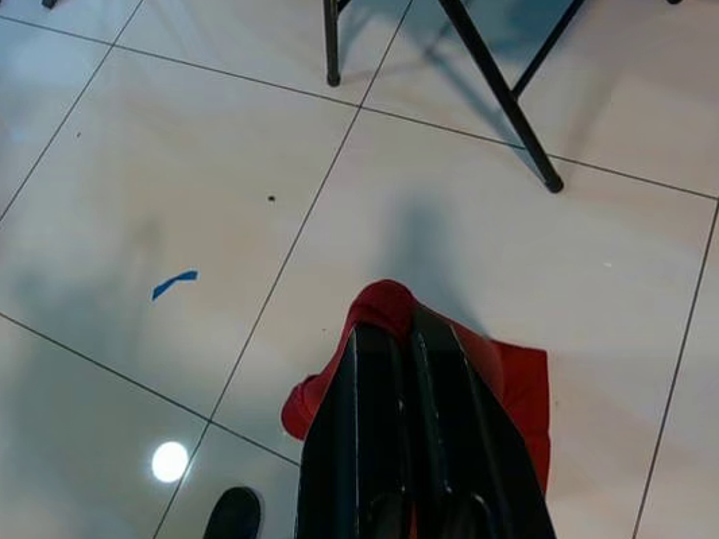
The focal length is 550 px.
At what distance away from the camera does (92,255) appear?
924mm

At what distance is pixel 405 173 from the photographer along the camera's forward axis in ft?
2.817

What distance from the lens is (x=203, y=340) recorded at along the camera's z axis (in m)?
0.839

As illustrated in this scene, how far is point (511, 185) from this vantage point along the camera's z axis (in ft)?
2.672

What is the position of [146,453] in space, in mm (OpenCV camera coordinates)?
(-314, 271, 802)

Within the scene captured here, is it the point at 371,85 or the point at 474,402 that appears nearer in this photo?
the point at 474,402

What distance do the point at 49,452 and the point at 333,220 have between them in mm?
565

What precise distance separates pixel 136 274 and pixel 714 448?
85.5cm

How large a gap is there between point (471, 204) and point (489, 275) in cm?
11.5

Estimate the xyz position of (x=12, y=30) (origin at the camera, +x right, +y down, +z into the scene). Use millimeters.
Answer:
(-734, -507, 1111)

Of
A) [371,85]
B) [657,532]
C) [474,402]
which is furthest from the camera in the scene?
[371,85]

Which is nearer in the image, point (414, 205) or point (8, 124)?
point (414, 205)

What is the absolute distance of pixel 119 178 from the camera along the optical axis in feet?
3.151

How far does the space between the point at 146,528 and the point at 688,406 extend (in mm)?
737

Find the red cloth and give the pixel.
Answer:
(513, 387)

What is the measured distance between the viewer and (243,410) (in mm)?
793

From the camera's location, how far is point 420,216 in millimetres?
830

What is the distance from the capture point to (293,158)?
2.979 ft
